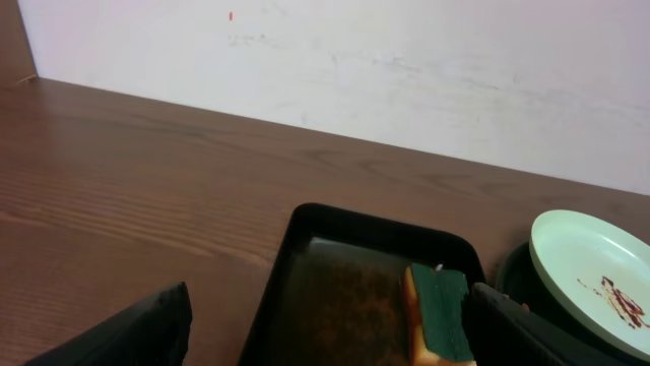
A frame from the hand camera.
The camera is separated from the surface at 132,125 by 50.3 centimetres.
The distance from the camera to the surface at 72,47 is 53.0 centimetres.
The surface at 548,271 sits 32.9 centimetres from the camera.
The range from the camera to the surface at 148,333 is 7.5 centimetres.
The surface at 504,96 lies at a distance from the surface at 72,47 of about 70.5 centimetres.
